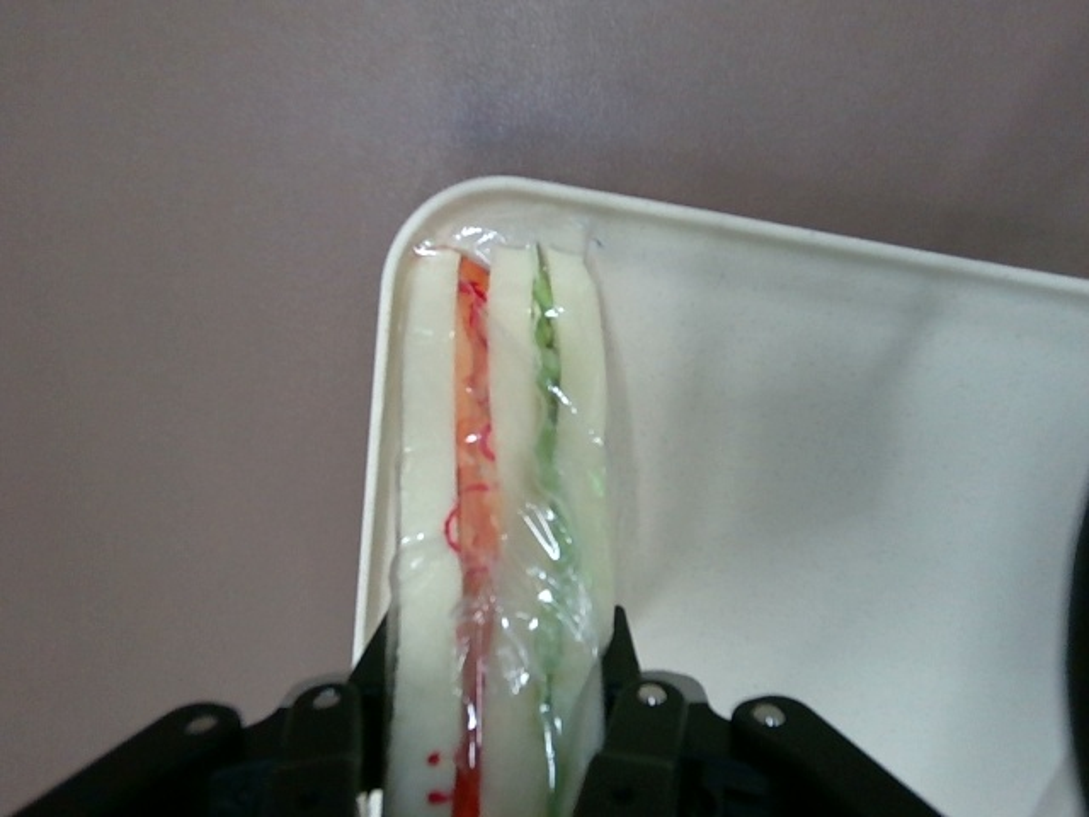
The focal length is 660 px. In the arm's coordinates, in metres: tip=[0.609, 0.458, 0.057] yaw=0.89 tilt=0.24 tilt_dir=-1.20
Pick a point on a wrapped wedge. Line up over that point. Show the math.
Wrapped wedge: pixel (494, 545)
Going straight down, the gripper lands at: (511, 634)
Offset right in the picture ≈ 0.002 m
Offset up in the picture ≈ 0.035 m
Picture right, in the arm's axes = (cos(yaw), sin(yaw)) = (cos(0.89), sin(0.89)) = (0.629, 0.777)
Picture up, in the arm's axes = (-sin(yaw), cos(yaw)) = (-0.777, 0.629)
Move = offset right * picture right + offset up * picture up = 0.002 * (0.629, 0.777) + 0.035 * (-0.777, 0.629) = (-0.026, 0.024) m
Goal = tip + move = (0.609, 0.458) + (-0.026, 0.024) = (0.583, 0.482) m
Distance to move = sqrt((-0.026)^2 + 0.024^2) = 0.035 m
Lined up before moving (within 0.02 m)? 0.035 >= 0.02, so no
